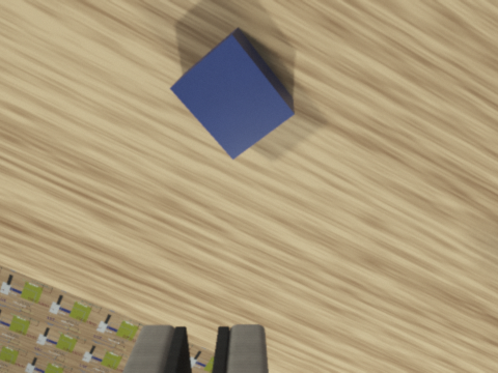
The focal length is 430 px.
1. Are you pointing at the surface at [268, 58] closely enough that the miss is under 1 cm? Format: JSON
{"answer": false}
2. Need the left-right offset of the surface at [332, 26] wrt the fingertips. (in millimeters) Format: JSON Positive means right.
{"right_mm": 53}
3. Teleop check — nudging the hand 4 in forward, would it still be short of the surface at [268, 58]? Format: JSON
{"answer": true}
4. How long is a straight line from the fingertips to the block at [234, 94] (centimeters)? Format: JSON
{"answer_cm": 19.7}
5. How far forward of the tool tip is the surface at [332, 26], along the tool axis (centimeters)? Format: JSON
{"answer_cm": 23.2}
